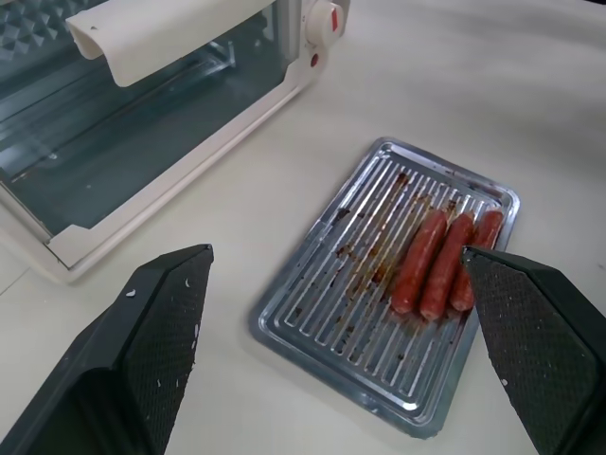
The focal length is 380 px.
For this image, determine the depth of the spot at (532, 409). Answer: 7.2 cm.
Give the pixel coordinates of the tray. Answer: (331, 323)
